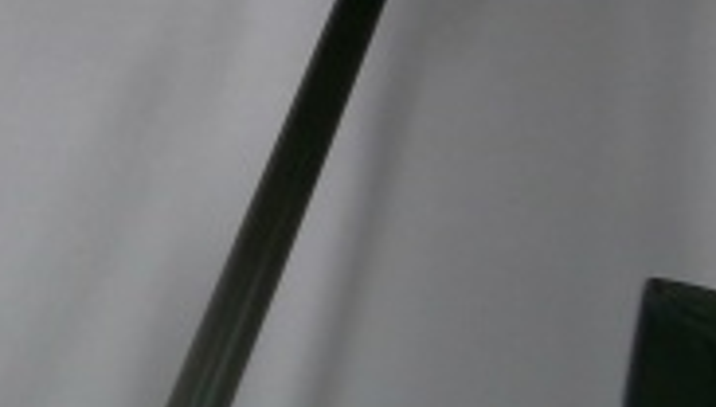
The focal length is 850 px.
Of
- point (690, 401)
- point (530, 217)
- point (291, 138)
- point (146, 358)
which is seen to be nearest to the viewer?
point (690, 401)

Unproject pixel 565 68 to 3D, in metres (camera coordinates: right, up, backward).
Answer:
(0.047, 0.031, -0.213)

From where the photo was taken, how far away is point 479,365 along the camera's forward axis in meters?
0.182

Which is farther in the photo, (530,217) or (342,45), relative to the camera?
(530,217)

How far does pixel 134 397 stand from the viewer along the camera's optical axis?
0.545 feet

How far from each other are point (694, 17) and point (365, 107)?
84 millimetres

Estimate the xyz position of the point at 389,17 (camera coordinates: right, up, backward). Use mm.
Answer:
(6, 44, -211)

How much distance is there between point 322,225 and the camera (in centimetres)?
18.8

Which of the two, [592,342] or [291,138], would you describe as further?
[592,342]

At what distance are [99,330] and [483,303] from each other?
8.1cm

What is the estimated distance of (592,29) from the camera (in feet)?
0.717

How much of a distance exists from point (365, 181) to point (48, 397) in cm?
8.3

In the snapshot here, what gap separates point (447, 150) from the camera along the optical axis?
7.87 inches

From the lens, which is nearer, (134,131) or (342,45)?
(342,45)

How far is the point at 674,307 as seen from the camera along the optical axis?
0.093 meters

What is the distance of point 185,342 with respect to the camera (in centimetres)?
17.2

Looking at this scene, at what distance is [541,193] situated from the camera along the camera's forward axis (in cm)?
20.0

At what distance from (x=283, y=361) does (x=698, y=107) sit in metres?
0.114

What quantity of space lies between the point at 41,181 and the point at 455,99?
96mm

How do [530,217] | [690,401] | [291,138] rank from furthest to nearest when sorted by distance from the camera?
[530,217], [291,138], [690,401]

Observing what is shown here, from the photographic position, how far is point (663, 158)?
20.8 cm

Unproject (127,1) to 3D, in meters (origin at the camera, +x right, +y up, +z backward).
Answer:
(-0.056, 0.048, -0.201)

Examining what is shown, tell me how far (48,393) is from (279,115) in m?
0.081
